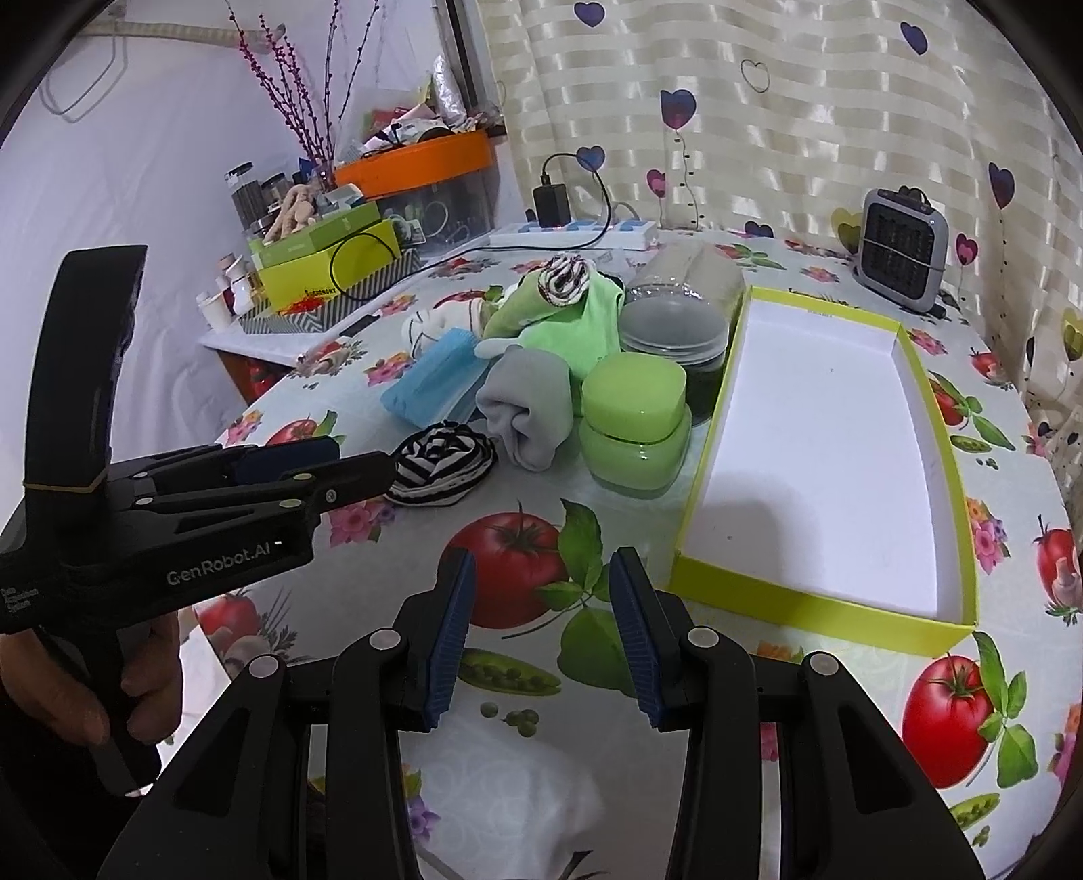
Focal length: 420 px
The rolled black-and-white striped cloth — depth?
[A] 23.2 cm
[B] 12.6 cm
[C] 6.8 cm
A
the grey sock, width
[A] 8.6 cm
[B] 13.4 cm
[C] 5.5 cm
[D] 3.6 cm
C
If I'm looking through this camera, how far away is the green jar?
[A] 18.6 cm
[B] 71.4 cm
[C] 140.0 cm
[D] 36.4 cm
A
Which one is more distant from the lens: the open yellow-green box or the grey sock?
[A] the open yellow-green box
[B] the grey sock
B
